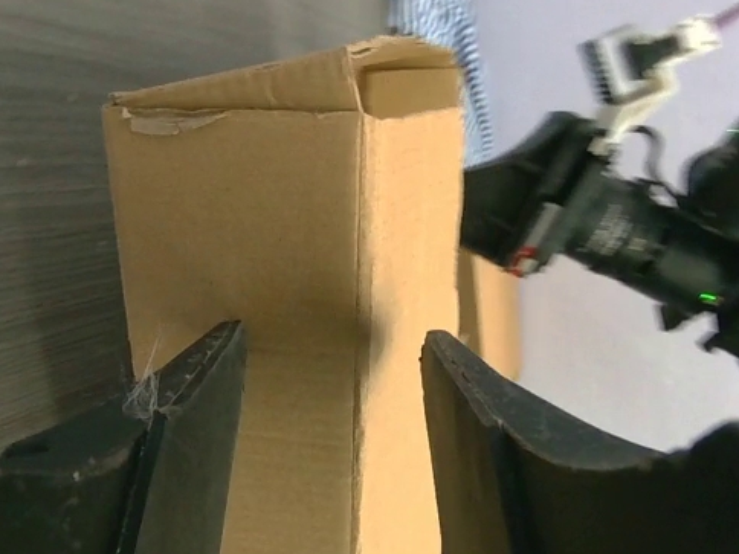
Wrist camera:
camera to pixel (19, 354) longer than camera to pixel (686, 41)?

Nope.

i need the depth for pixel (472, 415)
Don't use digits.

Nine centimetres.

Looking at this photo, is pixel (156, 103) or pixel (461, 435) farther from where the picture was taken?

Pixel (156, 103).

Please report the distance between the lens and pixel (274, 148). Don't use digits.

Thirteen centimetres.

